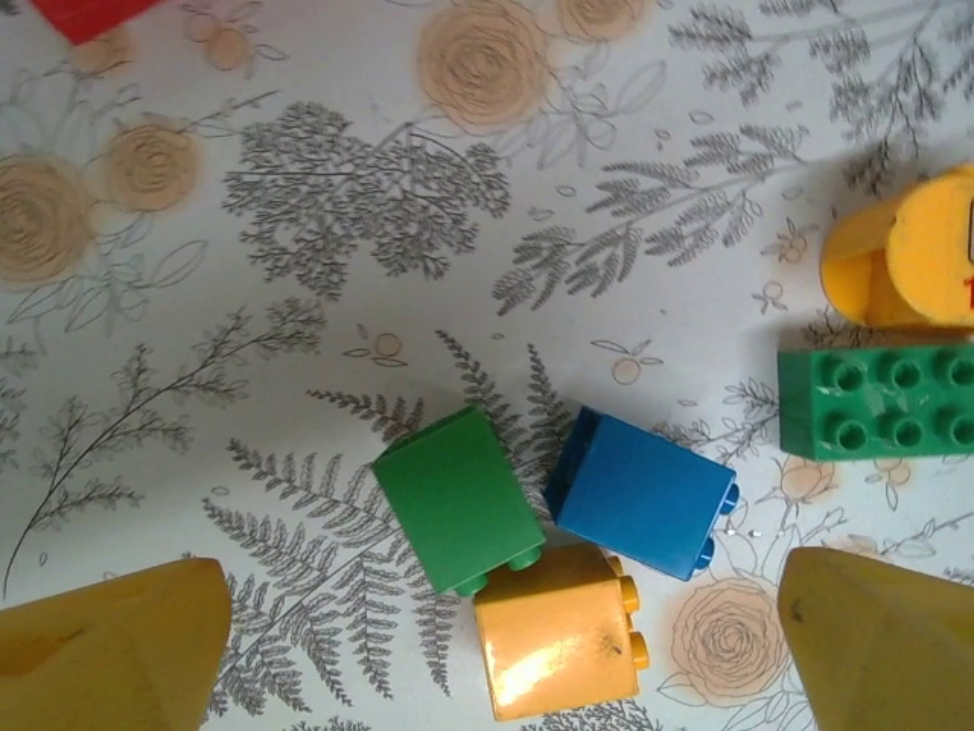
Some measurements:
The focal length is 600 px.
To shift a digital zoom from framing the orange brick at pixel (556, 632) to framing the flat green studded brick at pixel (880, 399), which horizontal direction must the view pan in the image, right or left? Right.
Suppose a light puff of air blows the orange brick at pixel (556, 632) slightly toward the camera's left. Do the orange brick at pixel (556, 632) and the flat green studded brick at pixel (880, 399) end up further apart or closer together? Further apart.
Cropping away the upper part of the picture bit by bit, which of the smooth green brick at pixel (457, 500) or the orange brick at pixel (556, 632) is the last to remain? The orange brick.
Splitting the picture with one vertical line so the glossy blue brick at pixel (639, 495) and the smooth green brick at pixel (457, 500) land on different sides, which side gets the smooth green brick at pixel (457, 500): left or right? Left.
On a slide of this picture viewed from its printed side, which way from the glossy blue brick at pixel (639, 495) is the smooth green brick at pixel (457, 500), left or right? Left.
